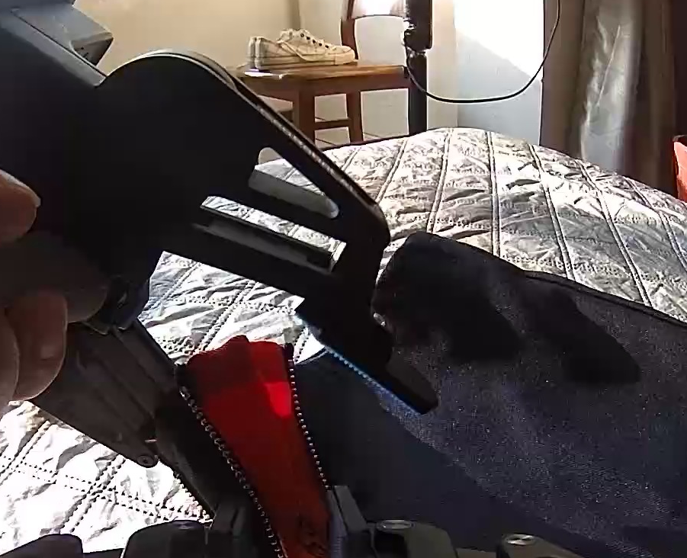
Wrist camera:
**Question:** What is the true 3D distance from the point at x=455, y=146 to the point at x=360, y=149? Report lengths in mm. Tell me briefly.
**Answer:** ~113 mm

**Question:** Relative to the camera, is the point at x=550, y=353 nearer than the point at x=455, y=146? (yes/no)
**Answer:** yes

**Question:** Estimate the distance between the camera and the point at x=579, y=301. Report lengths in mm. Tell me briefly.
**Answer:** The point at x=579, y=301 sits about 328 mm away.

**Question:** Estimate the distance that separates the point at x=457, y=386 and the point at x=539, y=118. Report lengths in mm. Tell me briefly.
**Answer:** Roughly 1007 mm.

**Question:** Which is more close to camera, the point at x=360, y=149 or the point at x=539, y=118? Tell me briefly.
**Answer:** the point at x=360, y=149

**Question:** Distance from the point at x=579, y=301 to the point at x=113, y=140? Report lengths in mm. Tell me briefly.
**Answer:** The distance is about 283 mm.

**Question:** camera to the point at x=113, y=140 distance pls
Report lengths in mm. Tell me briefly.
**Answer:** Its depth is about 134 mm.

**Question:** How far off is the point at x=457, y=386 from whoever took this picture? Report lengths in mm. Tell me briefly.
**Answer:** The depth is 269 mm.

